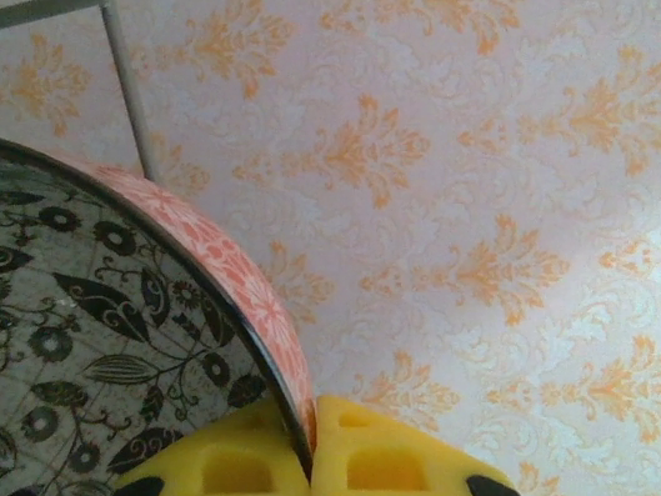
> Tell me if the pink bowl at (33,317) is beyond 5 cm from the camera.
Yes.
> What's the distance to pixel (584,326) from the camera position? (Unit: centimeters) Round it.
Approximately 26 cm.
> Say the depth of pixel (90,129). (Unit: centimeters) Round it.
Approximately 28 cm.
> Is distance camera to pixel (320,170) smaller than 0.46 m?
Yes.
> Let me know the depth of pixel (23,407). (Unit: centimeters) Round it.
Approximately 12 cm.
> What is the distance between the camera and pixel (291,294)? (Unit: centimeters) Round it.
Approximately 29 cm.
